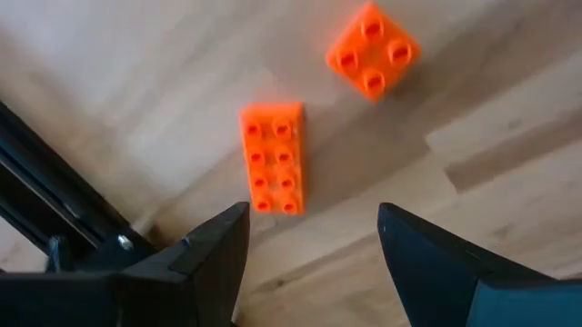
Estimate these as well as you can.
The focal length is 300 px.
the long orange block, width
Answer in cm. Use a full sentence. The real width of the long orange block is roughly 3.4cm.
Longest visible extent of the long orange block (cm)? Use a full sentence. Measured end to end, the long orange block is approximately 6.6cm.
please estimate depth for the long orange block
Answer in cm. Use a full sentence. The camera is separated from the long orange block by 16.8cm.
